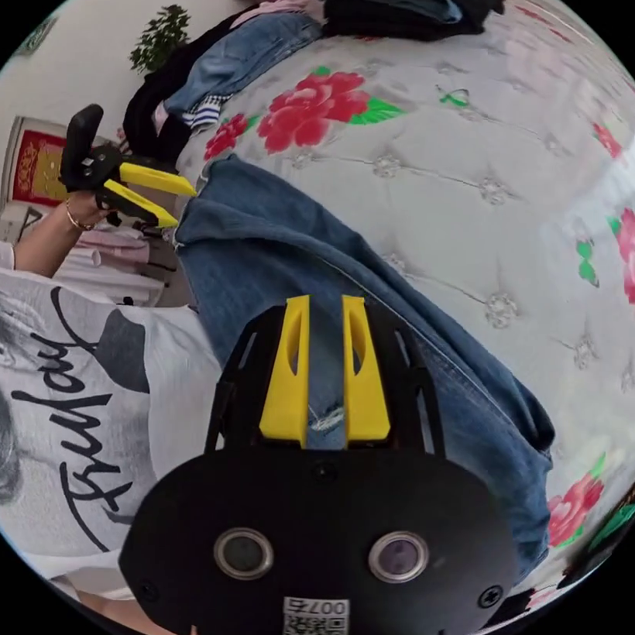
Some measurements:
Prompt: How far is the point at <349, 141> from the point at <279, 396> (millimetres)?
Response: 299

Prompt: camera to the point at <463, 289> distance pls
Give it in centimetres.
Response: 18.0

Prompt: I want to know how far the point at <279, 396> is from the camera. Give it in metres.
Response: 0.071

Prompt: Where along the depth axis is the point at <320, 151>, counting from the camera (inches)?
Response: 9.5

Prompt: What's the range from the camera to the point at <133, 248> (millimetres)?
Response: 965

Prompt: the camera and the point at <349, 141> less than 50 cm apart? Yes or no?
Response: Yes.

